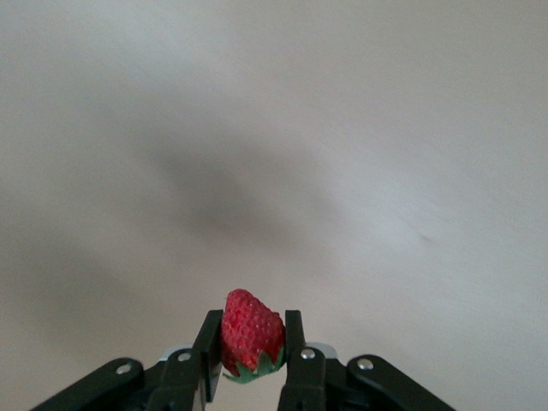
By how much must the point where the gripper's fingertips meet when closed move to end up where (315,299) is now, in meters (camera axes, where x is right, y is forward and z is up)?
(0.045, 0.121, -0.020)

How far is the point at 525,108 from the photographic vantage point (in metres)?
0.25

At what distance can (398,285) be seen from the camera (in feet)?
0.91

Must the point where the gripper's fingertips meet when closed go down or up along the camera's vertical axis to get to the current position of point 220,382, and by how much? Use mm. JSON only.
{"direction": "down", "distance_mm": 99}

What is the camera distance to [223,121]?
0.28m

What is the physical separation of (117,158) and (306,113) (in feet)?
0.55

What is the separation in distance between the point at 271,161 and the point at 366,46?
0.383ft

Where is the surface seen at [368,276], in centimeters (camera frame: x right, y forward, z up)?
(7.8, 27.9, -5.9)

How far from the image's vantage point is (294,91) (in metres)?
0.27

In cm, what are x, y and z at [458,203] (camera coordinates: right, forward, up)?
(14.7, 26.5, 0.3)

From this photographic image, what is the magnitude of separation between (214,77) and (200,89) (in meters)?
0.01

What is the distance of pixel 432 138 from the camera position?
0.858ft

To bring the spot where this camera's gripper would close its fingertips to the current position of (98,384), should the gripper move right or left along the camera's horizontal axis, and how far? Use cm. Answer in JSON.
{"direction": "left", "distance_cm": 4.4}

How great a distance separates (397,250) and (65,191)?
0.966 ft

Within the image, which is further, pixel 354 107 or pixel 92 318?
pixel 92 318

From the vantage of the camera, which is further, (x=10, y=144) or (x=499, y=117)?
(x=10, y=144)

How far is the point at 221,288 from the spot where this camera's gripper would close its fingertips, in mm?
133

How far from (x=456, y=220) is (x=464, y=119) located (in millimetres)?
80

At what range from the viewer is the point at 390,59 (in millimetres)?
258

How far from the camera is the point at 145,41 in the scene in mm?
276

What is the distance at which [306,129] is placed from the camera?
0.887ft

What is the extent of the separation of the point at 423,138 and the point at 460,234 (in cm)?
8.4

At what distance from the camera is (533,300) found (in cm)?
26.9

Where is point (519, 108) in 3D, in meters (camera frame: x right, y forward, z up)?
(0.187, 0.253, 0.076)

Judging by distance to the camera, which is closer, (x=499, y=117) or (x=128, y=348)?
(x=499, y=117)
